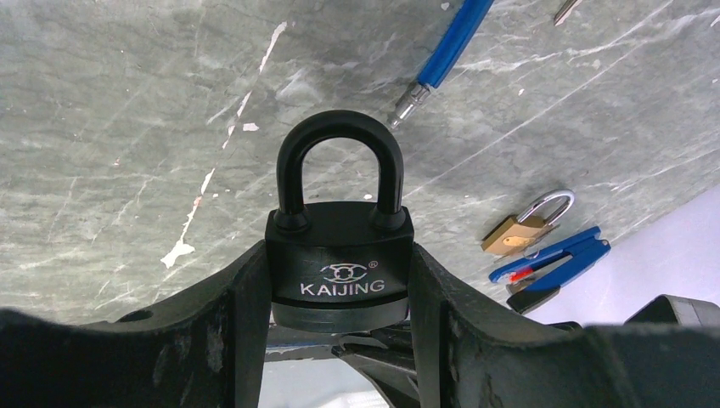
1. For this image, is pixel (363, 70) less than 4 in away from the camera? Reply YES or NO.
NO
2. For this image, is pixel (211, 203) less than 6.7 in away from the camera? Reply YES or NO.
NO
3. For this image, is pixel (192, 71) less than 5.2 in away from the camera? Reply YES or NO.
NO
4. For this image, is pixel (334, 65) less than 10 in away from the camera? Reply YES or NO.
YES
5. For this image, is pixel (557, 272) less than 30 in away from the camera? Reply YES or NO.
YES
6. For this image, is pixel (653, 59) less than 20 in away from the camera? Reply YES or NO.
YES
